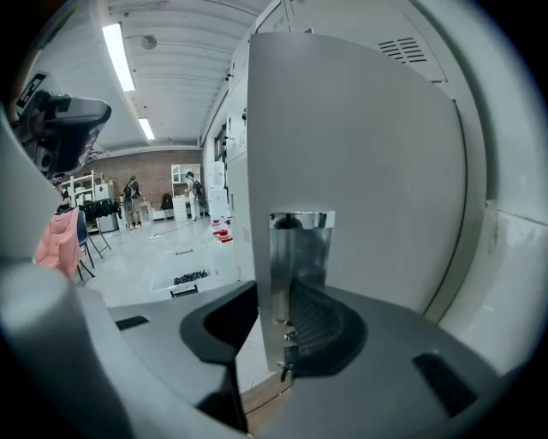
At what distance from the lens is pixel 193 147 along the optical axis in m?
3.701

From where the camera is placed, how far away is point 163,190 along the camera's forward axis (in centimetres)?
344.2

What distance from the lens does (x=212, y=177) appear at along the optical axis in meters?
1.997

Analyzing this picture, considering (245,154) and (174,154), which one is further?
(174,154)

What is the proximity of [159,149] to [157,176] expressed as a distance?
2.930 feet

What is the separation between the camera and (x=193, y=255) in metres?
1.199

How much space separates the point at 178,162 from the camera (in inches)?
141.23

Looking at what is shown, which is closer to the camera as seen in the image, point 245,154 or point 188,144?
point 245,154

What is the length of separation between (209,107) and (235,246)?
3.393 m

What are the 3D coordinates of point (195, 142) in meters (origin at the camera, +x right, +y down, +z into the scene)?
(-2.686, -2.572, 3.740)

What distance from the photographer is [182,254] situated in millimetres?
1150

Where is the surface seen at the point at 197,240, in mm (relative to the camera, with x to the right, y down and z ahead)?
(-1278, 398, 1986)

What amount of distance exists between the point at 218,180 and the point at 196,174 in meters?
2.643

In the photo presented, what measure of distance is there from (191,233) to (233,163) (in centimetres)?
231.2

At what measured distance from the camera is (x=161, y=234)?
224.6 cm

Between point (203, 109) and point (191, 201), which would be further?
point (191, 201)

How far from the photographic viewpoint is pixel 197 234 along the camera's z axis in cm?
229.4
